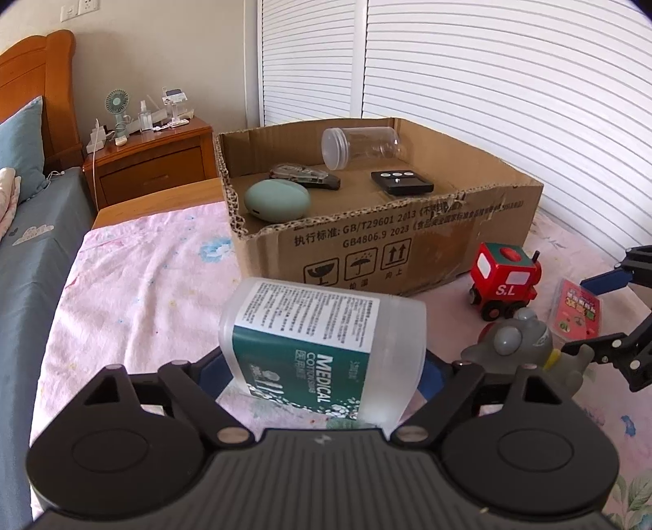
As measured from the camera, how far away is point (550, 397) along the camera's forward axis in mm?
66

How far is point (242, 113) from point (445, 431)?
5.105 feet

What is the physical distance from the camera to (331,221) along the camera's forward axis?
14.4 cm

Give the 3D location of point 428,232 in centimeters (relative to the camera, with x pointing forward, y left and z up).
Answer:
(17.7, -6.5, 2.5)

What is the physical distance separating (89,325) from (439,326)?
26.0cm

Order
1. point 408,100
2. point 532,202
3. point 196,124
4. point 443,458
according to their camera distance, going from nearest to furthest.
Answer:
point 443,458
point 532,202
point 408,100
point 196,124

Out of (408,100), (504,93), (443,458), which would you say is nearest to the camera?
(443,458)

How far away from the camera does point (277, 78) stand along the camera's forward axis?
42.21 inches

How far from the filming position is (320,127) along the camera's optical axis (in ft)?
1.153

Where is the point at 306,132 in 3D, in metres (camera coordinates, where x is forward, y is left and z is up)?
(0.348, 0.019, 0.175)

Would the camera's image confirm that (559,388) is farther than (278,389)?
No

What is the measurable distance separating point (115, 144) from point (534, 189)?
1.140 meters

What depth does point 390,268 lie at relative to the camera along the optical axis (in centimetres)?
18.3

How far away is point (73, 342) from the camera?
0.550 ft

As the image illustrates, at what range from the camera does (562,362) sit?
4.75 inches

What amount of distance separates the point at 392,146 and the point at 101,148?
105.9 cm

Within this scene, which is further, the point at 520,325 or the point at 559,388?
the point at 520,325

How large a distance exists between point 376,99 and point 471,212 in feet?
2.067

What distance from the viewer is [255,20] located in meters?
1.014

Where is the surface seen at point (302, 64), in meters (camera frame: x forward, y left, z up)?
(0.891, 0.070, 0.745)

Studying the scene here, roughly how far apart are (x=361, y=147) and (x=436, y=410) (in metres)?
0.348

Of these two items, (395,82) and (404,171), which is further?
(395,82)

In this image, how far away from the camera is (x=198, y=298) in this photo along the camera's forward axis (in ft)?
0.689
